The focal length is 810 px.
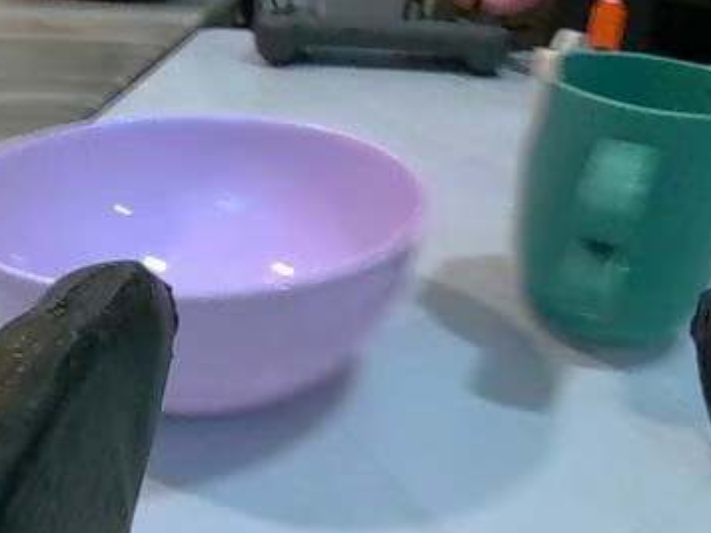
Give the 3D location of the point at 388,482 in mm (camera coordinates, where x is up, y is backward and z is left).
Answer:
(-61, -227, -9)

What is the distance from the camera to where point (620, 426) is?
25.6 cm

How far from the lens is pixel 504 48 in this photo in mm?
640

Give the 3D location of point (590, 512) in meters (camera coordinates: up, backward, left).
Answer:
(-0.067, -0.220, -0.064)

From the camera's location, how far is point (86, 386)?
7.2 centimetres

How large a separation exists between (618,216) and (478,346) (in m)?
0.073

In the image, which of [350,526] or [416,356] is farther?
[416,356]

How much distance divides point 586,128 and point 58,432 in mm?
219

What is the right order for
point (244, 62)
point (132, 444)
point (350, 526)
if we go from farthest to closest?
point (244, 62) > point (350, 526) > point (132, 444)

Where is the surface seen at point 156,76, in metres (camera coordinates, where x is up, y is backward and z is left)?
(0.140, -0.599, 0.147)

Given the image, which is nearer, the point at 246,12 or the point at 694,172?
the point at 694,172

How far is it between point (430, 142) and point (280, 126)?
0.206m

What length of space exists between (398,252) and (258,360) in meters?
0.046

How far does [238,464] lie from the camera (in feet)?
0.756

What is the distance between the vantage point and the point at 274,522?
0.211m

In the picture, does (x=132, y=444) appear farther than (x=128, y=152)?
No

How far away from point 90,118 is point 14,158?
261mm

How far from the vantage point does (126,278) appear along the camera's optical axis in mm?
88

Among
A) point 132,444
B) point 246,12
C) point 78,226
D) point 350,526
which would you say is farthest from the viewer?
point 246,12

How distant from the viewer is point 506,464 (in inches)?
9.34

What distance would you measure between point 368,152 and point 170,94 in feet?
1.015

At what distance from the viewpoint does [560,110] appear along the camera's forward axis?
263 mm

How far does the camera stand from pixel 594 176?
9.92 inches
